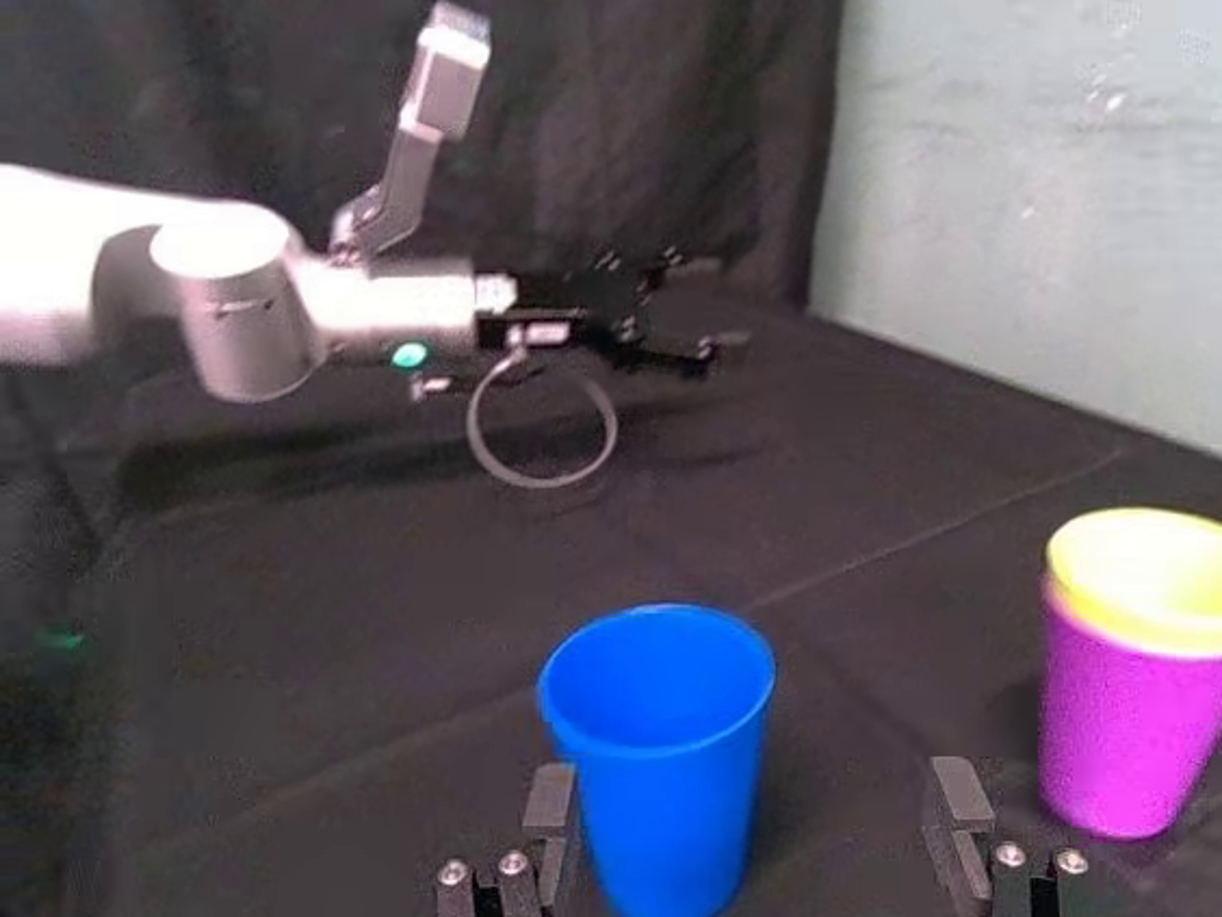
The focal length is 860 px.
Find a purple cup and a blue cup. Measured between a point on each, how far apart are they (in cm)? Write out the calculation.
Purple cup: pixel (1136, 720), depth ≈ 24.7 cm
Blue cup: pixel (657, 755), depth ≈ 21.0 cm
Gap in the image plane ≈ 13.8 cm
Depth gap = 24.7 − 21.0 = 3.7 cm
Straight-line distance = √(gap in the image plane² + depth gap²) = √(13.8² + 3.7²) = 14.3 cm
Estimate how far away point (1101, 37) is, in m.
0.791
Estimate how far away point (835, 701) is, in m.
0.344
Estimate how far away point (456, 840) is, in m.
0.287
